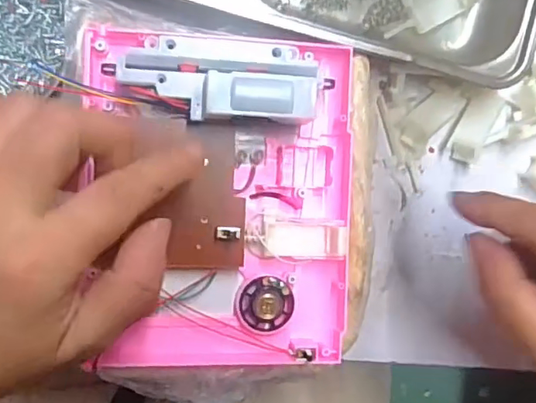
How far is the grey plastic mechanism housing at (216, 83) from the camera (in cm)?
25.4
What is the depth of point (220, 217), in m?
0.243
